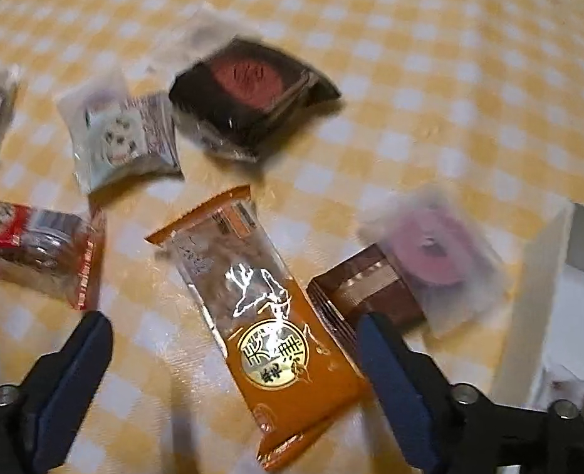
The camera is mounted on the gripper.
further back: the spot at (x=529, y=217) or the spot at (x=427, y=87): spot at (x=427, y=87)
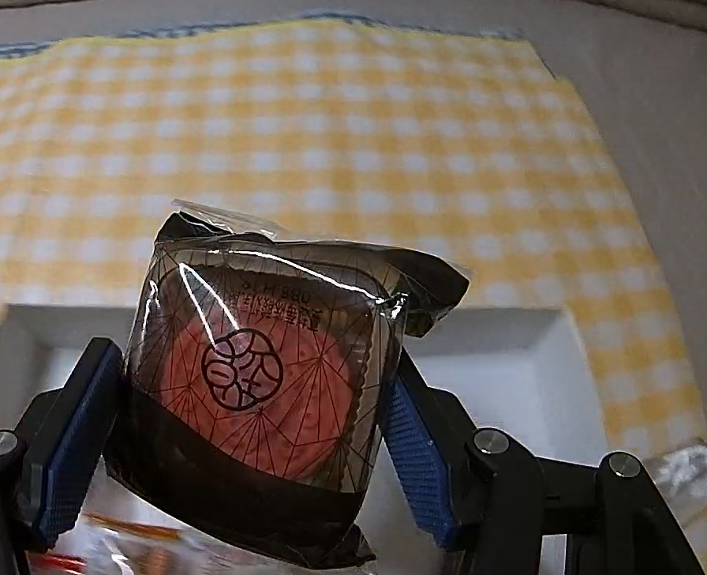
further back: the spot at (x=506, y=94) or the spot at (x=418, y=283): spot at (x=506, y=94)
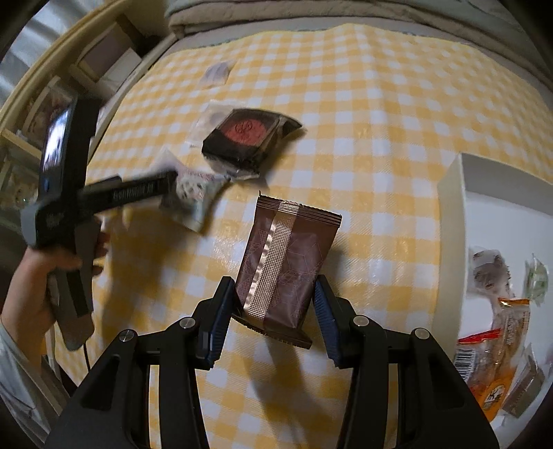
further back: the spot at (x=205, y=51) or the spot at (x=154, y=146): spot at (x=205, y=51)
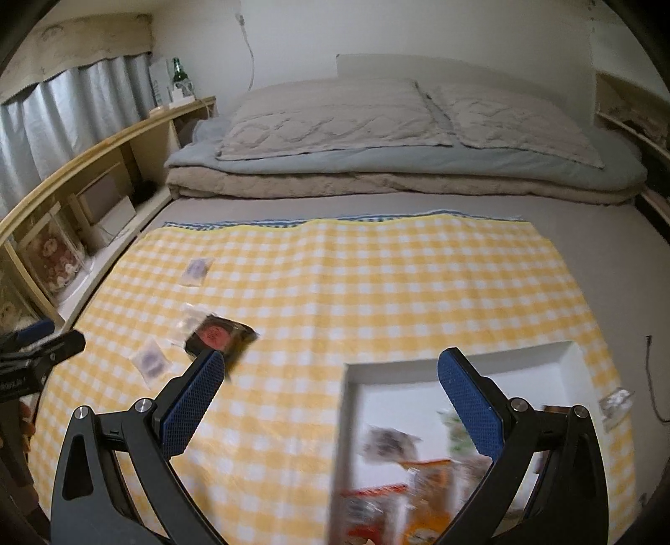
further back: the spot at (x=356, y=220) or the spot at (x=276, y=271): spot at (x=356, y=220)
